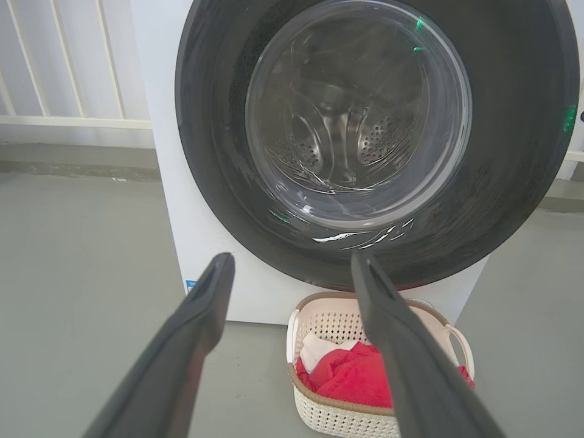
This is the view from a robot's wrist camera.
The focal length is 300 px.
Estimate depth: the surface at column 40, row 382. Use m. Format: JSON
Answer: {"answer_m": 0.498}
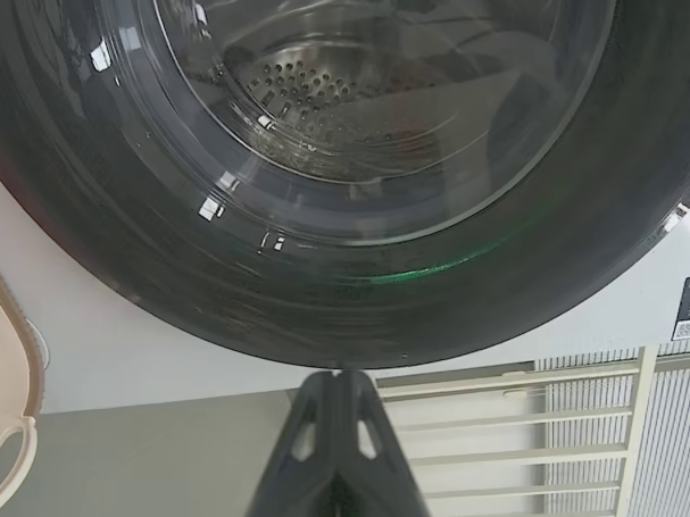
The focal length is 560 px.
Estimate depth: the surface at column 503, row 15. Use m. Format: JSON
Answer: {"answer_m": 0.358}
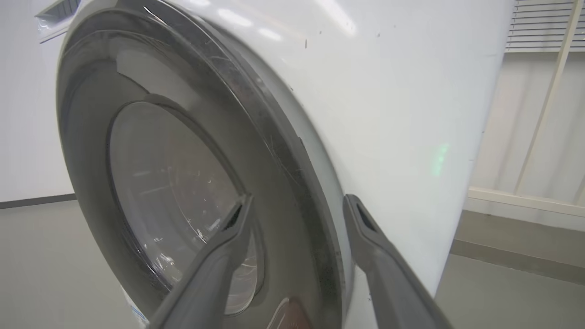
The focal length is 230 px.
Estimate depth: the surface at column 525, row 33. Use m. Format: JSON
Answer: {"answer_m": 0.657}
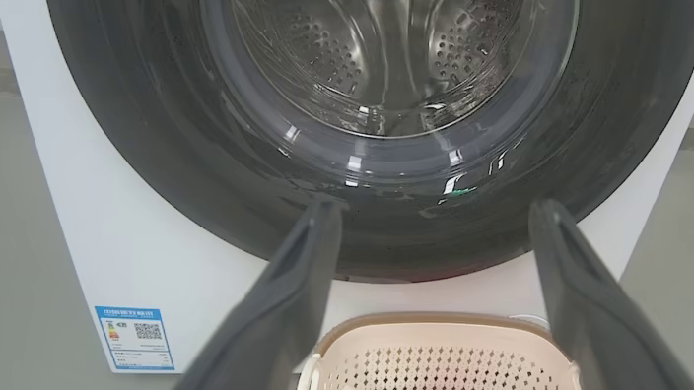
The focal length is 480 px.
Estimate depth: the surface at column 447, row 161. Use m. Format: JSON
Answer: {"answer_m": 0.465}
